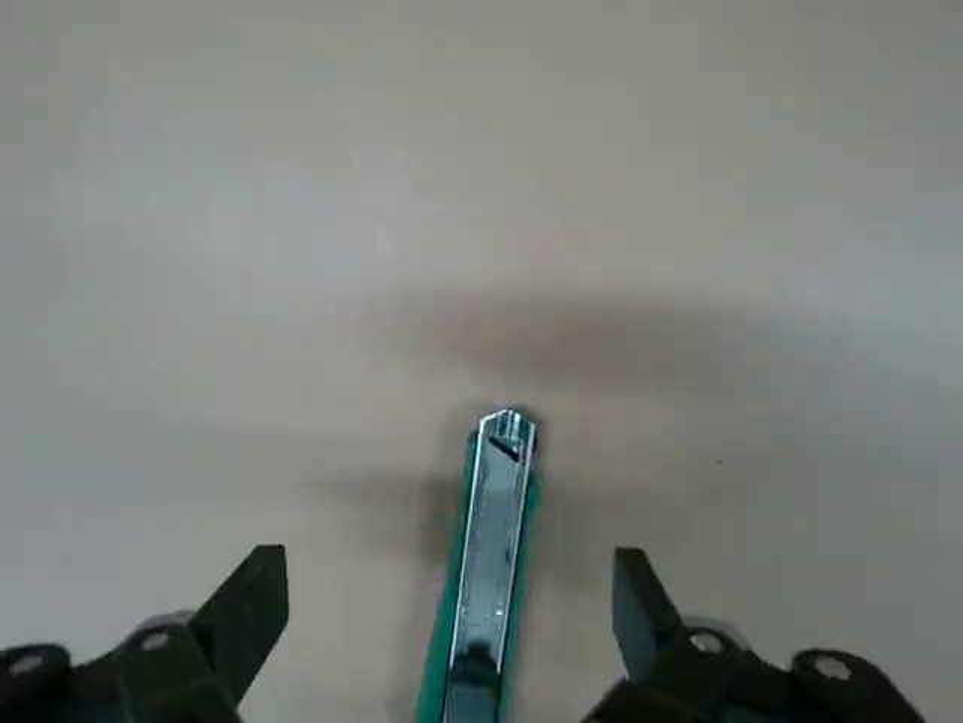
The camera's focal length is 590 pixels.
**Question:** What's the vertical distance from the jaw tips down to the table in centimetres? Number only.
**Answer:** 8.3

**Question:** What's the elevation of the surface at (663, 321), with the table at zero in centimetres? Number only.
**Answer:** 0.0

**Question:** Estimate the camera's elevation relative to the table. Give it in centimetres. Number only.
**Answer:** 23.2

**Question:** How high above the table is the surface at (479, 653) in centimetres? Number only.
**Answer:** 1.7

